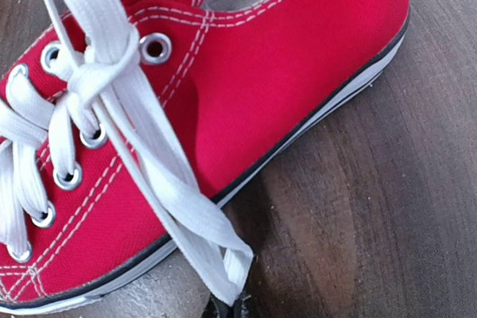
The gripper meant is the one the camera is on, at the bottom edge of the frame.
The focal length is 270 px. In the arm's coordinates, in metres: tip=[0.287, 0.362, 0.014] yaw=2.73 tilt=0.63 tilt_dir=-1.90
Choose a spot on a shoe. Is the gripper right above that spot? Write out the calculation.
Shoe: at (92, 181)
Going straight down, the gripper lands at: (231, 302)
Error right in the picture ≈ -0.041 m
Error up in the picture ≈ 0.043 m
Picture right, in the arm's axes = (cos(yaw), sin(yaw)) = (cos(2.73), sin(2.73)) = (-0.916, 0.400)
Picture up, in the arm's axes = (-sin(yaw), cos(yaw)) = (-0.400, -0.916)
Move = error right · picture right + error up · picture up = -0.041 · (-0.916, 0.400) + 0.043 · (-0.400, -0.916) = (0.020, -0.056) m
New position = tip + move = (0.287, 0.362) + (0.020, -0.056) = (0.307, 0.306) m
Length of the move = √(0.020² + (-0.056)²) = 0.059 m
Lined up (within 0.02 m)? 0.059 ≥ 0.02, so no
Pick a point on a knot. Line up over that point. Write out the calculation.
Knot: at (92, 76)
Going straight down, the gripper lands at: (231, 302)
Error right in the picture ≈ -0.027 m
Error up in the picture ≈ 0.064 m
Picture right, in the arm's axes = (cos(yaw), sin(yaw)) = (cos(2.73), sin(2.73)) = (-0.916, 0.400)
Picture up, in the arm's axes = (-sin(yaw), cos(yaw)) = (-0.400, -0.916)
Move = error right · picture right + error up · picture up = -0.027 · (-0.916, 0.400) + 0.064 · (-0.400, -0.916) = (-0.001, -0.069) m
New position = tip + move = (0.287, 0.362) + (-0.001, -0.069) = (0.286, 0.293) m
Length of the move = √((-0.001)² + (-0.069)²) = 0.069 m
Lined up before moving (within 0.02 m)? 0.069 ≥ 0.02, so no
